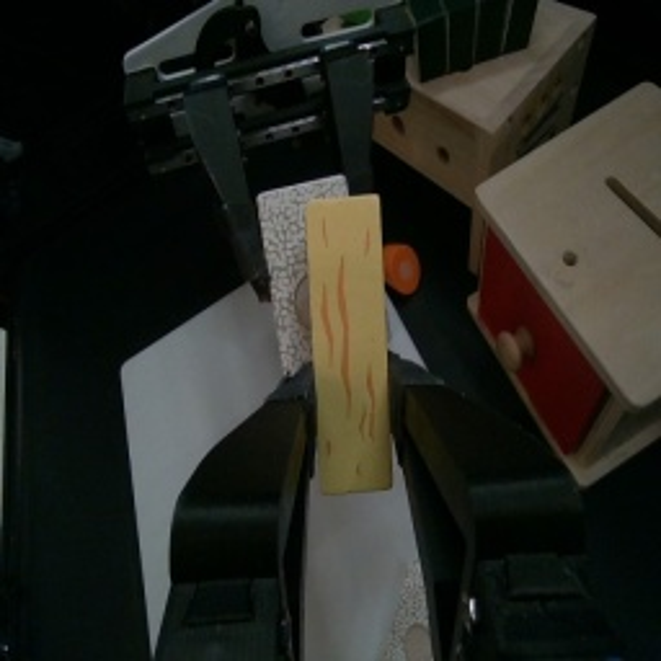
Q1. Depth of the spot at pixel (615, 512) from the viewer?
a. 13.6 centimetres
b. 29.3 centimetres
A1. b.

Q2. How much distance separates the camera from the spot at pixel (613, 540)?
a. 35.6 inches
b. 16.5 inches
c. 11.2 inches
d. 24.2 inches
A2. c.

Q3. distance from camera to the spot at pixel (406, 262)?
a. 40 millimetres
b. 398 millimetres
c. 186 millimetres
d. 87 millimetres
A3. b.

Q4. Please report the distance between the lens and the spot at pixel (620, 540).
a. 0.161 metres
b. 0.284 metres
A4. b.

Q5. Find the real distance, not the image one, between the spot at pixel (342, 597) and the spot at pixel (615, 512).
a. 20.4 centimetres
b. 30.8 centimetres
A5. a.

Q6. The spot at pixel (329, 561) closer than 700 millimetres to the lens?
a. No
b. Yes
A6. b.

